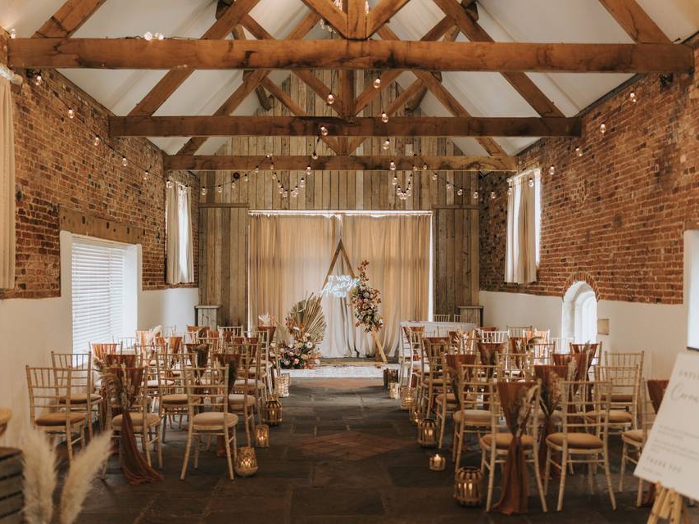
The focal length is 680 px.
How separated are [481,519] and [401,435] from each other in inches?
104

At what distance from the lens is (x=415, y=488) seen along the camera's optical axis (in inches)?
221

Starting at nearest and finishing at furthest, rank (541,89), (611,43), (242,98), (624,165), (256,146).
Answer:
(611,43)
(624,165)
(541,89)
(242,98)
(256,146)

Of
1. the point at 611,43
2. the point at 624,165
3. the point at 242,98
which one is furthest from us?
the point at 242,98

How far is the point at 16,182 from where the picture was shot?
662 cm

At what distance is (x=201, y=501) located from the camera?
5.21 m

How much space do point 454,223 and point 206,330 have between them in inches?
273

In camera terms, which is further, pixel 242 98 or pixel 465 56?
pixel 242 98

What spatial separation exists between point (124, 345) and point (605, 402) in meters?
7.34

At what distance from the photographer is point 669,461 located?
8.45 ft

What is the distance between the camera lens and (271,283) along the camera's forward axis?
1522 cm

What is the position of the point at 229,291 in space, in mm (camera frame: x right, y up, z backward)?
(-2668, -667, -15122)

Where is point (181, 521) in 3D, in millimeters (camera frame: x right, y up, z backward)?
(-1183, -1826, -4773)

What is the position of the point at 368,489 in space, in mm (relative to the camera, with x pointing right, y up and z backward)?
(153, -1856, -5549)

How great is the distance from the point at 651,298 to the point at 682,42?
2.63 m

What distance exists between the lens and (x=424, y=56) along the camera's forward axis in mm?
6574

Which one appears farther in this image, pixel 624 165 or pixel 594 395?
pixel 624 165

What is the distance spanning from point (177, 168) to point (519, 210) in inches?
245

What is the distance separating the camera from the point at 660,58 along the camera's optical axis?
6602mm

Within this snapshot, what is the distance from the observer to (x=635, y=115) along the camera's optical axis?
7882 mm

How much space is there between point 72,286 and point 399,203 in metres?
8.15

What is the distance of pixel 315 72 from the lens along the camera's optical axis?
49.4 feet

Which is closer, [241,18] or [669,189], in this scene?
[669,189]
